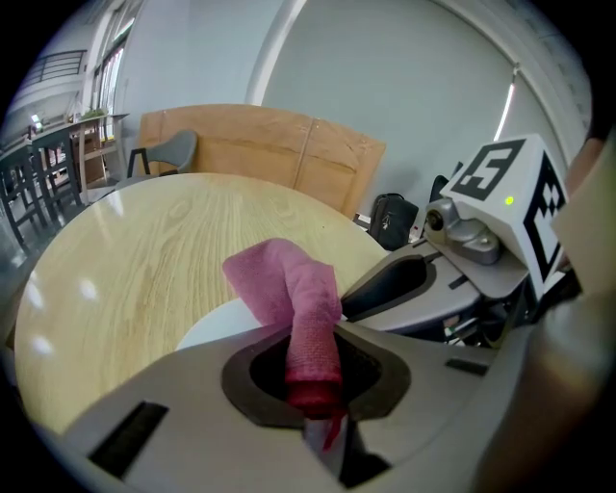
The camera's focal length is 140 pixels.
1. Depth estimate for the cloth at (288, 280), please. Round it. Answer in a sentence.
The picture puts the cloth at (288, 280) at a depth of 12 centimeters.
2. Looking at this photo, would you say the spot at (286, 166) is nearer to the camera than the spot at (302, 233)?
Nope.
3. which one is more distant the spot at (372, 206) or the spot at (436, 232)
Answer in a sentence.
Between the spot at (372, 206) and the spot at (436, 232), the greater distance from the camera belongs to the spot at (372, 206).
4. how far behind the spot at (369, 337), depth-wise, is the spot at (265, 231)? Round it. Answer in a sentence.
The camera's distance to the spot at (265, 231) is greater than its distance to the spot at (369, 337) by 15 centimeters.
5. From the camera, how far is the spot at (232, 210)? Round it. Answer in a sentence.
Along the camera's viewing axis, the spot at (232, 210) is 23 centimeters out.
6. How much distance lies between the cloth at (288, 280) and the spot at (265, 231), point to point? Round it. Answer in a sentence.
The distance of the cloth at (288, 280) from the spot at (265, 231) is about 12 centimeters.
